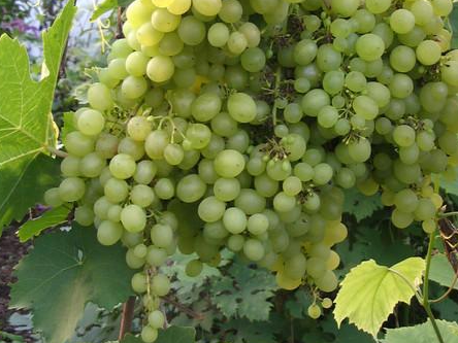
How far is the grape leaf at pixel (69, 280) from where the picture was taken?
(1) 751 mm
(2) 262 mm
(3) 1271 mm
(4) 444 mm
(1)
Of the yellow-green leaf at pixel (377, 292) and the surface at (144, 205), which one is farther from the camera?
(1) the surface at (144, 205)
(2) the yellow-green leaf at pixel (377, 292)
(2)
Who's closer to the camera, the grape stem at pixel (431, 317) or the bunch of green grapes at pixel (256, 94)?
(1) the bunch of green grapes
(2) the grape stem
(1)
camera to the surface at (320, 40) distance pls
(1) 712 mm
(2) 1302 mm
(1)
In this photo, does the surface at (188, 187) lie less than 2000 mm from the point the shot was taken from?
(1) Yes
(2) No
(1)
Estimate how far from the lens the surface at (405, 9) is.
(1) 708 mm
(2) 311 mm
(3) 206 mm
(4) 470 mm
(1)
